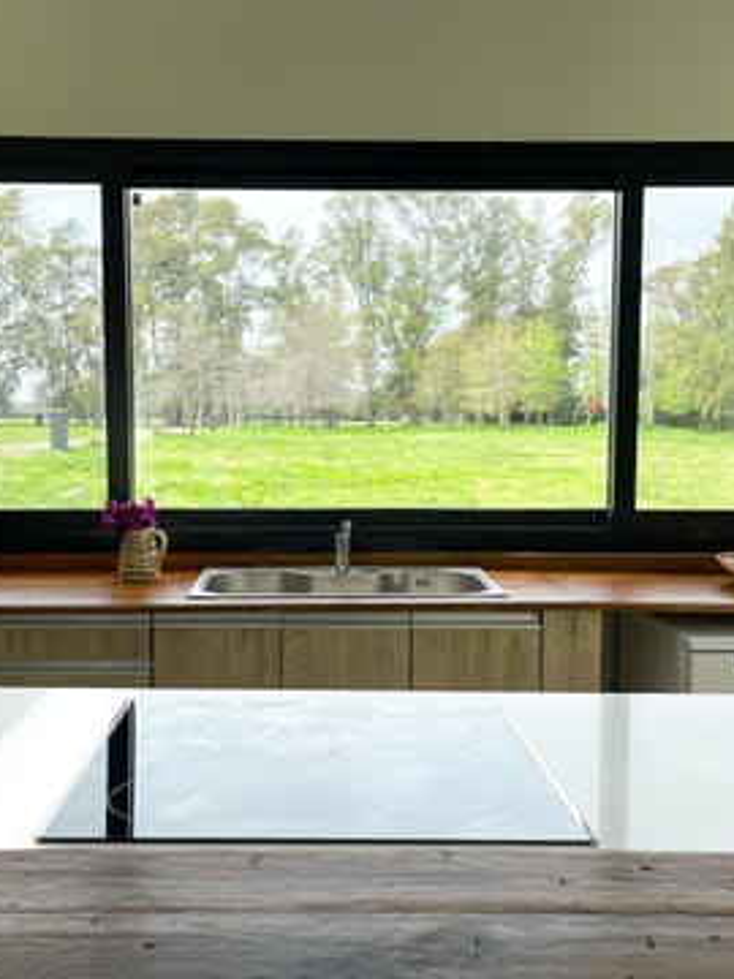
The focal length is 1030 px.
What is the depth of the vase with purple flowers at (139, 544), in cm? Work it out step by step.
Edges: (135, 499), (135, 581)
True size ≈ 27.1 cm
Apparent size = 581 - 499 = 82 px
Depth = focal length · true size / apparent size = 1030 · 27.1 / 82 = 340.4 cm
